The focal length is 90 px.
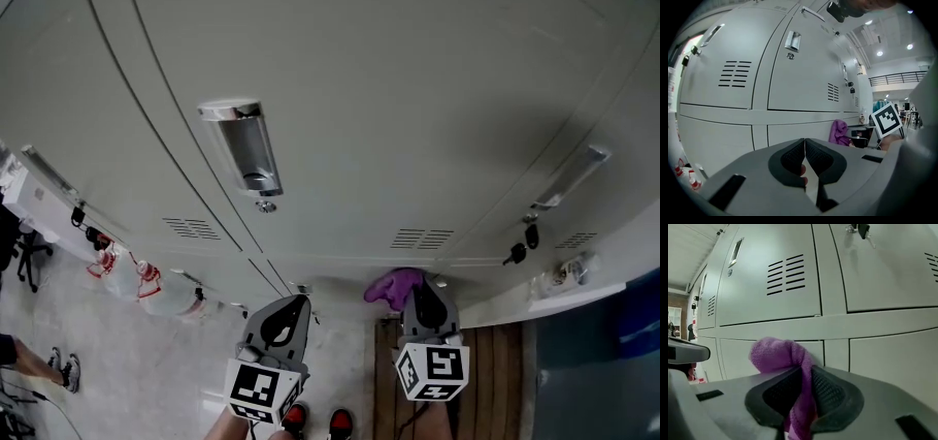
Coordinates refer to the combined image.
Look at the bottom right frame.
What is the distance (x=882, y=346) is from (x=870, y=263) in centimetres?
10.6

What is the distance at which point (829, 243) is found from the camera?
0.291ft

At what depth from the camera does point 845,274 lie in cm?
8.9

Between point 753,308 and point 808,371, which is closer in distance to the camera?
point 808,371

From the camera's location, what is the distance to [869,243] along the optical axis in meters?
0.069

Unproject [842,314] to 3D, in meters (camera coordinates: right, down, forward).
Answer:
(0.046, -0.019, 0.096)

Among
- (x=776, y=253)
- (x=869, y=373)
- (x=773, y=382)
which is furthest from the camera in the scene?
(x=776, y=253)

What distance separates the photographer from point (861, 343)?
0.093 metres

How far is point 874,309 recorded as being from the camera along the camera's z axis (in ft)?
0.275

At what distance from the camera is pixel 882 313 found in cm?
8.1

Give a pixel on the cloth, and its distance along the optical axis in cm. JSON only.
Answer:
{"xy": [781, 356], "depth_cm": 11.4}

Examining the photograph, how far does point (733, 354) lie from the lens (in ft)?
0.570

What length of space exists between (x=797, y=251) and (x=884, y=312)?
150mm

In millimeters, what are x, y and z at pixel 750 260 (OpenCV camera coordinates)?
(-117, -148, 140)

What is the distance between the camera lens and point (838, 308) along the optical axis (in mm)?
98

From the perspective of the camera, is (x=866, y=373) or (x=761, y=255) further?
(x=761, y=255)

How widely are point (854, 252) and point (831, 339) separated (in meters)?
0.120

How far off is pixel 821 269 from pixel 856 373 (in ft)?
0.459
